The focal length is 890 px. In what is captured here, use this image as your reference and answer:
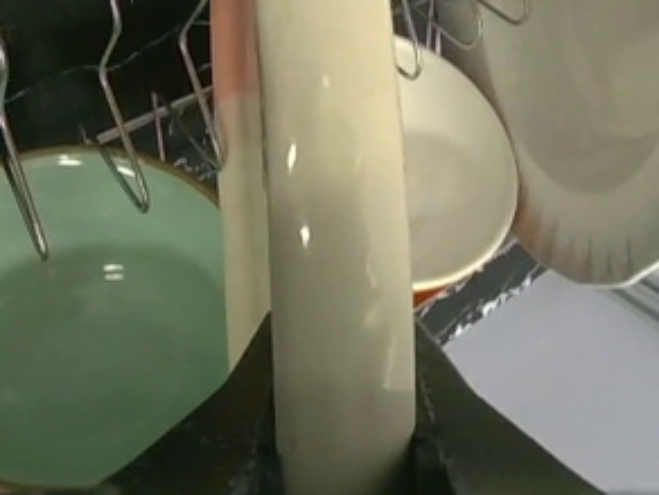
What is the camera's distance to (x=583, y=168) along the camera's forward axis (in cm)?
30.2

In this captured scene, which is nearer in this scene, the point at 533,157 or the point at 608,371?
the point at 608,371

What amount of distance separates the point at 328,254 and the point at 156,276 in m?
0.23

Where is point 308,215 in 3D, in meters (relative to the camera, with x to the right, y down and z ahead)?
(-0.002, -0.003, 0.088)

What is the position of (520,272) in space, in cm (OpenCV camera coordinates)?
(16.0, 2.0, 74.3)

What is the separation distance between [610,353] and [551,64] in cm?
22.8

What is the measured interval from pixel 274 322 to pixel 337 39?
2.9cm

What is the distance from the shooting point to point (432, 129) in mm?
350

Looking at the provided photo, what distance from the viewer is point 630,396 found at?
10.6 centimetres

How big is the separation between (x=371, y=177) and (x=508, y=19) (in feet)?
0.89

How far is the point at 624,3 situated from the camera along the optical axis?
273 millimetres

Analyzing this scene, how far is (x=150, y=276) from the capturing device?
30.6 centimetres

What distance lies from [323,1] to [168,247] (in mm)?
225

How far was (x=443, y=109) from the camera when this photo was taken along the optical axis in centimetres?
34.9

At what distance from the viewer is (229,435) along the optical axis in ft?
0.29

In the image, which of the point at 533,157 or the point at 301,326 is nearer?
the point at 301,326

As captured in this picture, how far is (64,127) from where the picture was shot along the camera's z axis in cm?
32.9

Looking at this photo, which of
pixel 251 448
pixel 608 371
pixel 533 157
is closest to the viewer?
pixel 251 448

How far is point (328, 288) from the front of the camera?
8.9 cm

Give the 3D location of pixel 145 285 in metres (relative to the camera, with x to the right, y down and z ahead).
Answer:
(-0.063, 0.013, 0.307)

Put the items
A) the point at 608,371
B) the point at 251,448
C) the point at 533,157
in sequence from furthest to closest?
the point at 533,157 → the point at 608,371 → the point at 251,448

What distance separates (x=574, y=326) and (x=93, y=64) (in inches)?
9.37

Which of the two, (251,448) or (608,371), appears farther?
(608,371)
